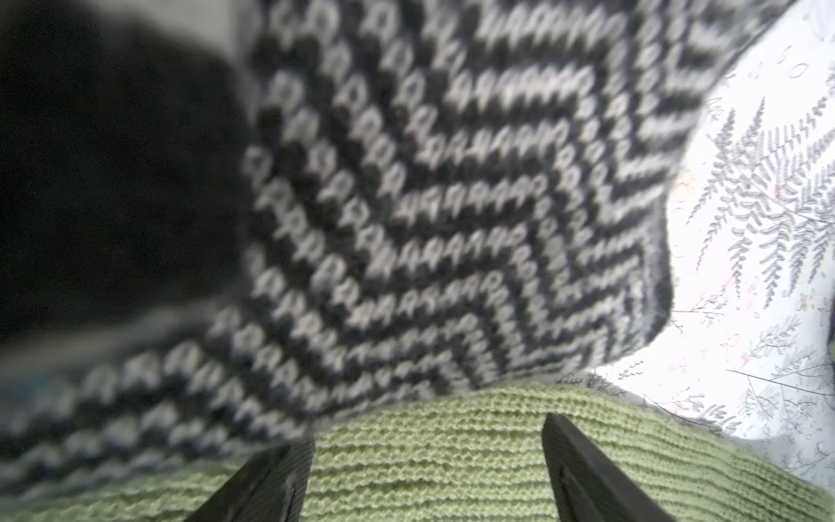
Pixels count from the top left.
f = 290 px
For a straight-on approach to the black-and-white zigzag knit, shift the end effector 0.00 m to the right and 0.09 m up.
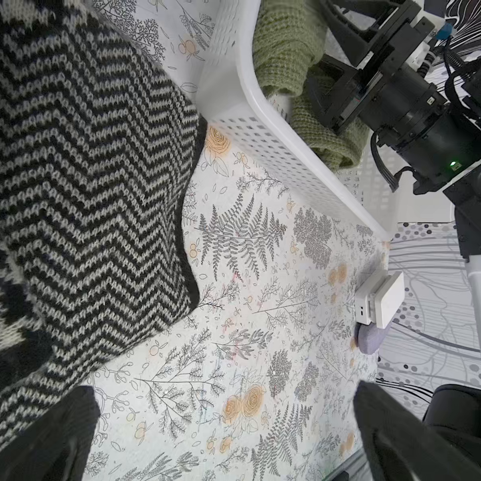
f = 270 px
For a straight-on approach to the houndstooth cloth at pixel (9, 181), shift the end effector 0.11 m to the left and 0.05 m up.
